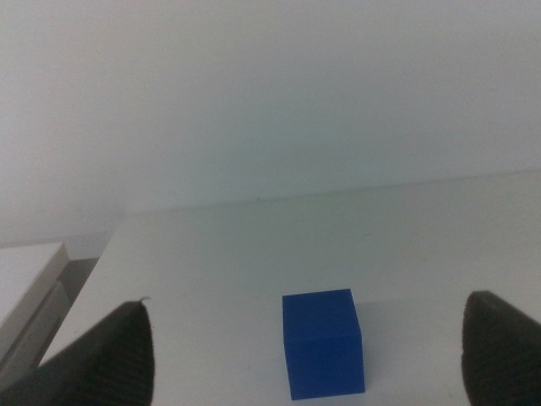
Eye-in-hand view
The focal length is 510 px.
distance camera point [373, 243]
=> ~52.1 centimeters
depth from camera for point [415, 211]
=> ~57.1 centimeters
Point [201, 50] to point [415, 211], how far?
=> ~30.1 centimeters
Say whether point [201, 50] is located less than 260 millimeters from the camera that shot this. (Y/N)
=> N
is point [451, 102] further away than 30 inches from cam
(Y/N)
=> N
